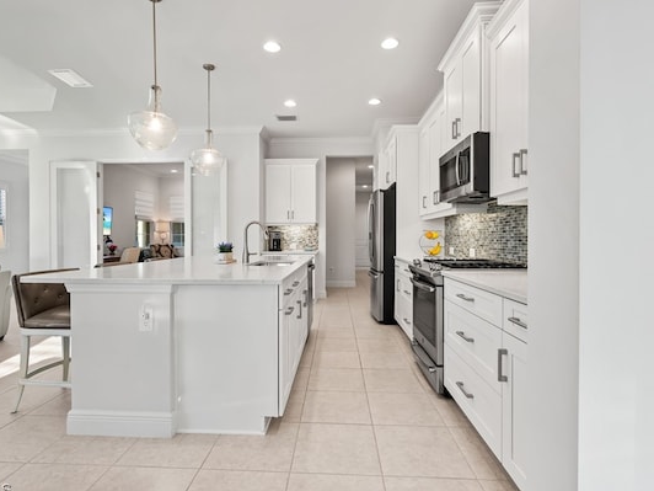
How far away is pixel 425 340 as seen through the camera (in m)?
2.61

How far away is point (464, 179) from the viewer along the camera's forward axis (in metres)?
2.40

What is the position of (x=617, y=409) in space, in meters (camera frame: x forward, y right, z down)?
(0.63, 0.52, 0.29)

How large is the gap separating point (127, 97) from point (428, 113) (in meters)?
3.76

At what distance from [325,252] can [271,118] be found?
2.45 metres

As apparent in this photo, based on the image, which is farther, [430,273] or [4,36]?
[4,36]

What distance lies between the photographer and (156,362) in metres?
1.88

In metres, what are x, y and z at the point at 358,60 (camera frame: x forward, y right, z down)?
(3.48, 0.31, -1.86)

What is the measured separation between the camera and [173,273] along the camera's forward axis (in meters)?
2.10

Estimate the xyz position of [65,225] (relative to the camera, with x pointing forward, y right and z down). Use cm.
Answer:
(557, -429, -32)

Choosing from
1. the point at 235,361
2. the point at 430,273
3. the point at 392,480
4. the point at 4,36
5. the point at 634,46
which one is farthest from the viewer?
the point at 4,36

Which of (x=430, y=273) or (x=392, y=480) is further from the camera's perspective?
(x=430, y=273)

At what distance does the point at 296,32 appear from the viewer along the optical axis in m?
2.97

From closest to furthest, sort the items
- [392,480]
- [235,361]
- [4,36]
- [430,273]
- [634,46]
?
[634,46], [392,480], [235,361], [430,273], [4,36]

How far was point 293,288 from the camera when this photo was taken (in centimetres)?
241

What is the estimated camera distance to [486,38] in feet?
7.28

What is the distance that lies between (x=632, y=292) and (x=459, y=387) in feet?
5.39

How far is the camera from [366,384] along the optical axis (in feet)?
8.57

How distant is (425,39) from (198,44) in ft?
6.81

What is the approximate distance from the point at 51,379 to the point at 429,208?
12.1ft

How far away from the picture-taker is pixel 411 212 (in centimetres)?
420

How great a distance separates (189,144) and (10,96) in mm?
2371
